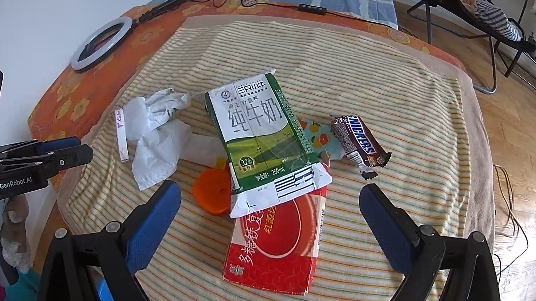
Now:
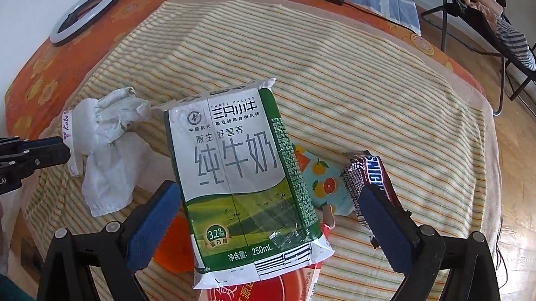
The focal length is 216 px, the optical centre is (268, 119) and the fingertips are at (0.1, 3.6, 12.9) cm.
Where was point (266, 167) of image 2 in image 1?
[275, 118]
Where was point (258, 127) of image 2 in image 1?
[267, 96]
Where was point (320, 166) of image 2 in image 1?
[315, 126]
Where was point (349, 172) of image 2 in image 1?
[335, 125]
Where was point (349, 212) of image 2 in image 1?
[341, 156]
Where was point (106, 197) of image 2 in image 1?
[155, 168]
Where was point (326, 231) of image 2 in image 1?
[324, 166]
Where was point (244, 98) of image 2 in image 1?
[256, 80]
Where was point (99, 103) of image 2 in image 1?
[145, 101]
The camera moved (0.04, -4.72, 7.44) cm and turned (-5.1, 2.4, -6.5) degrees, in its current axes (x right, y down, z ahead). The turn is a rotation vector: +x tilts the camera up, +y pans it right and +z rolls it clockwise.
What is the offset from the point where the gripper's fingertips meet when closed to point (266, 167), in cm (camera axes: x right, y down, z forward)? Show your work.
In image 1: (275, 118)
Lens distortion: small
Without the rotation = (275, 118) rotated by (5.1, -2.4, 6.5) degrees = (267, 99)
Shift in y = 99 - 167 = -68 px
Pixels from centre = 99 - 119 = -20 px
Depth = (focal length · move down - pixels from centre · move ahead) / shift = (216 · (-4.72) - (-20) · 7.44) / (-68) = (-1019.52 - (-148.8)) / (-68) = -870.72 / (-68) = 12.8 cm
Right of the camera = (x - centre x) · depth / focal length = (266 - 268) · 12.8 / 216 = -0.1 cm
Down from the camera = (y - centre y) · depth / focal length = (167 - 119) · 12.8 / 216 = 2.8 cm
From the fingertips = (right, down, depth) - fingertips = (-0.1, 2.8, 12.8) - (0.1, 3.6, 12.9) = (-0.2, -0.8, -0.1) cm
If I closed now, would that point be between the fingertips? yes
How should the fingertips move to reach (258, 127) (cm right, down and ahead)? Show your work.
In image 1: (267, 96)
Lens distortion: small
Without the rotation = (267, 96) rotated by (5.1, -2.4, 6.5) degrees = (262, 76)
Shift in y = 76 - 127 = -51 px
Pixels from centre = 76 - 119 = -43 px
Depth = (focal length · move down - pixels from centre · move ahead) / shift = (216 · (-4.72) - (-43) · 7.44) / (-51) = (-1019.52 - (-319.92)) / (-51) = -699.6 / (-51) = 13.7 cm
Right of the camera = (x - centre x) · depth / focal length = (258 - 268) · 13.7 / 216 = -0.6 cm
Down from the camera = (y - centre y) · depth / focal length = (127 - 119) · 13.7 / 216 = 0.5 cm
From the fingertips = (right, down, depth) - fingertips = (-0.6, 0.5, 13.7) - (0.1, 3.6, 12.9) = (-0.7, -3.1, 0.8) cm
If I closed now, would that point be between the fingertips? no
